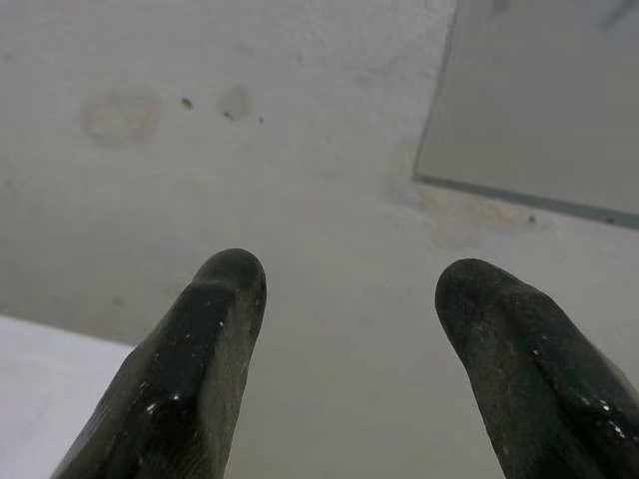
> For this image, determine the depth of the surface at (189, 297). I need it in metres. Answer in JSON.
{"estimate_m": 0.074}
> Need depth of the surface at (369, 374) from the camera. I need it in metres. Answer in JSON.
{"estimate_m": 0.395}
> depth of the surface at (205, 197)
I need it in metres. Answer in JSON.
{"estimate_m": 0.355}
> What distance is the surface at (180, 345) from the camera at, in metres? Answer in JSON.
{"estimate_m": 0.063}
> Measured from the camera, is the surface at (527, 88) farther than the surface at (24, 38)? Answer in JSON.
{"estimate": false}
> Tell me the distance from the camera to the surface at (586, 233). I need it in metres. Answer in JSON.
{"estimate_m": 0.294}
